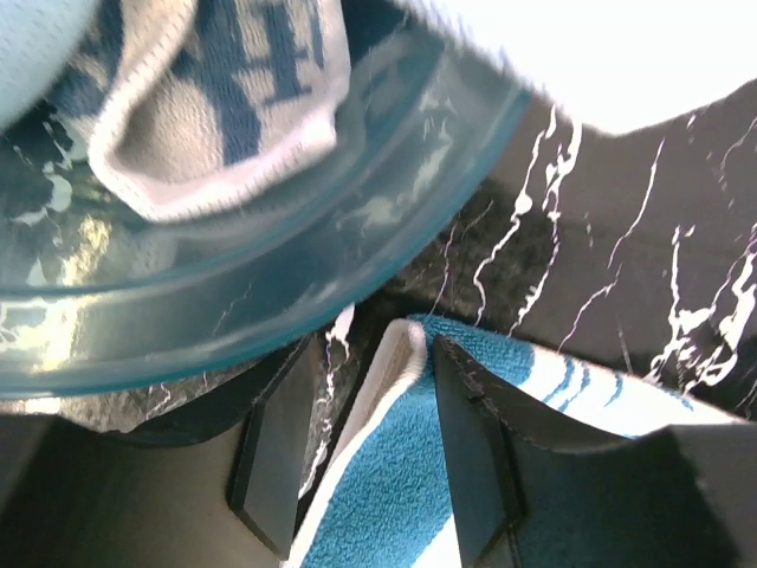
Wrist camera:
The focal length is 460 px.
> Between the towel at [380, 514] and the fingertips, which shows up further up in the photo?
the fingertips
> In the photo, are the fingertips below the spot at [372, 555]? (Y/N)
N
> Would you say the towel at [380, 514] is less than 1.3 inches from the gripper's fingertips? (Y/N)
N
